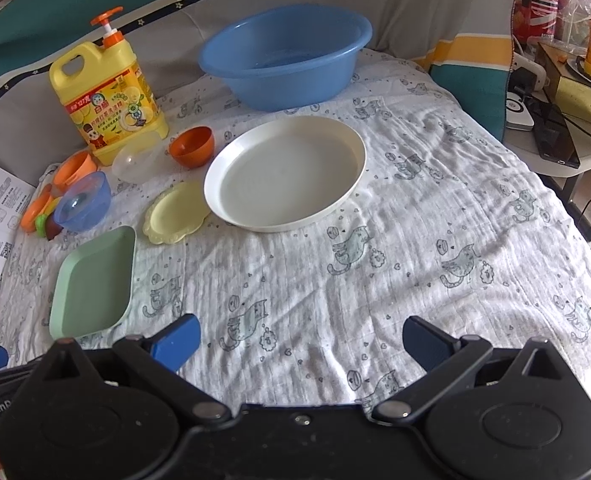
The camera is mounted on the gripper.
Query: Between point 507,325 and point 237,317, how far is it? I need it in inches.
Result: 9.0 in
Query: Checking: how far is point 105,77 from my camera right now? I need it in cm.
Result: 37.2 cm
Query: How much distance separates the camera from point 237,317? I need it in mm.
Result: 266 mm
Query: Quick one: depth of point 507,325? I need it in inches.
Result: 8.0 in
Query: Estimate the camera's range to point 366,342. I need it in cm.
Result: 22.9 cm
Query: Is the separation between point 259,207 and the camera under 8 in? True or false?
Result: false
